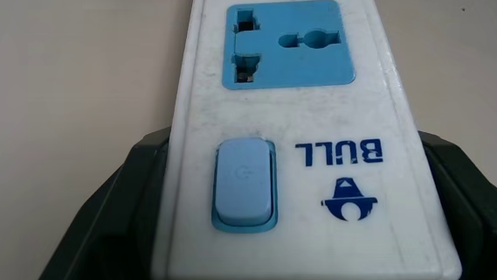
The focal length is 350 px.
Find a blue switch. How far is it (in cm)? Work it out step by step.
Location: (245, 185)
Edges: (244, 137), (244, 232)
Apparent size = 232 - 137 = 95 px
True size ≈ 1.9 cm
Distance = focal length × true size / apparent size = 350 × 1.9 / 95 = 7.0 cm
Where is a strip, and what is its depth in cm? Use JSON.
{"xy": [291, 46], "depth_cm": 9.5}
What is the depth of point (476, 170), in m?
0.068
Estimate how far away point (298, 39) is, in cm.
9.1
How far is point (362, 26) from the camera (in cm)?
9.2
